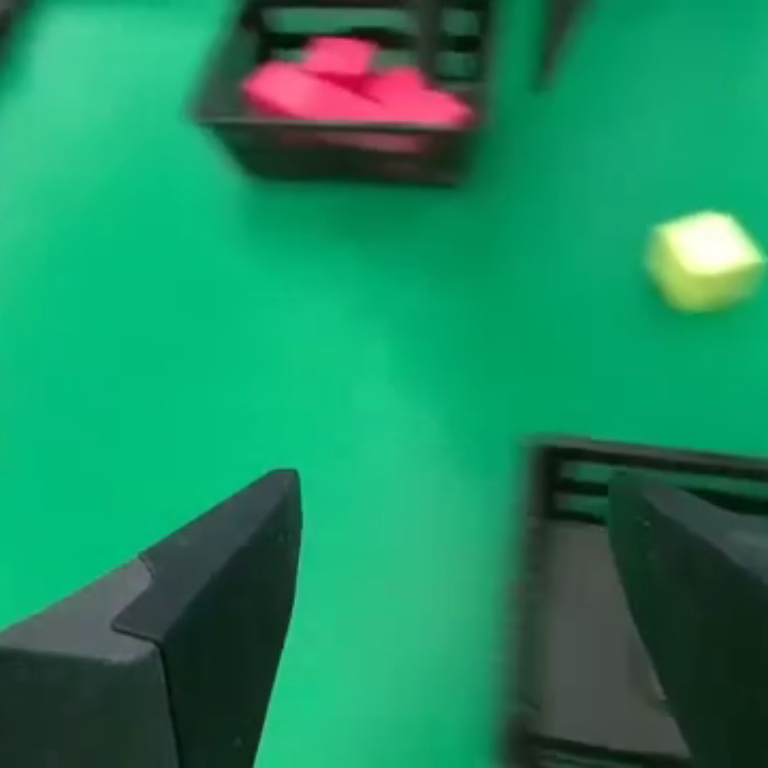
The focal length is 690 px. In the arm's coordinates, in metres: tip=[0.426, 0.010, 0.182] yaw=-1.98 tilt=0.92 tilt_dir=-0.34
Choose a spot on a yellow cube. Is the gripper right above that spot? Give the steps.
Yellow cube: at (707, 263)
Spot straight below the gripper: (462, 699)
Offset right in the image: about 0.119 m
Offset up in the image: about 0.173 m
Image right, in the arm's axes = (cos(yaw), sin(yaw)) = (cos(-1.98), sin(-1.98)) = (-0.398, -0.917)
Image up, in the arm's axes = (-sin(yaw), cos(yaw)) = (0.917, -0.398)
Move = offset right * image right + offset up * image up = 0.119 * (-0.398, -0.917) + 0.173 * (0.917, -0.398) = (0.111, -0.178) m
Goal = tip + move = (0.426, 0.010) + (0.111, -0.178) = (0.537, -0.168) m
Distance to move = sqrt(0.111^2 + (-0.178)^2) = 0.210 m
Lined up (within 0.02 m)? 0.210 >= 0.02, so no
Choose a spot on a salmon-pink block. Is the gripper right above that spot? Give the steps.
Salmon-pink block: at (336, 60)
Spot straight below the gripper: (462, 699)
Offset right in the image: about -0.054 m
Offset up in the image: about 0.329 m
Image right, in the arm's axes = (cos(yaw), sin(yaw)) = (cos(-1.98), sin(-1.98)) = (-0.398, -0.917)
Image up, in the arm's axes = (-sin(yaw), cos(yaw)) = (0.917, -0.398)
Move = offset right * image right + offset up * image up = -0.054 * (-0.398, -0.917) + 0.329 * (0.917, -0.398) = (0.323, -0.081) m
Goal = tip + move = (0.426, 0.010) + (0.323, -0.081) = (0.749, -0.071) m
Distance to move = sqrt(0.323^2 + (-0.081)^2) = 0.333 m
Lined up (within 0.02 m)? 0.333 >= 0.02, so no
